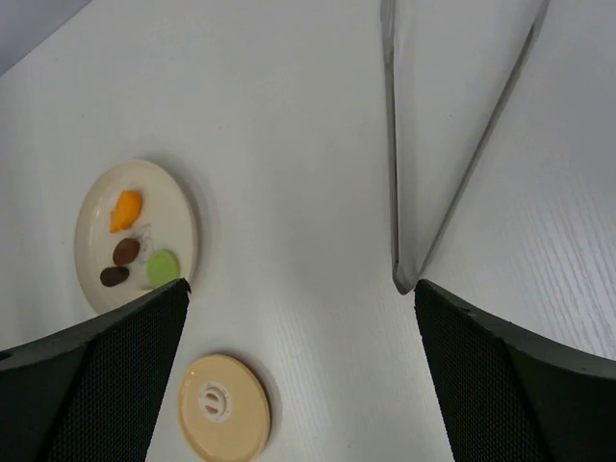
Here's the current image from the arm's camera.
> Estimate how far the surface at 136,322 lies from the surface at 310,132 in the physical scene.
~29.1 centimetres.
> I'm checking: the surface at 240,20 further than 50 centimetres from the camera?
No.
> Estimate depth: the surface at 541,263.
~27.8 centimetres.
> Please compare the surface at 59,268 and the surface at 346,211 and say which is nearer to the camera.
The surface at 346,211.
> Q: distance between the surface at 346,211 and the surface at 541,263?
~15.9 centimetres.
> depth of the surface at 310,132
~36.4 centimetres.
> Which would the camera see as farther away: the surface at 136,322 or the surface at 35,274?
The surface at 35,274.
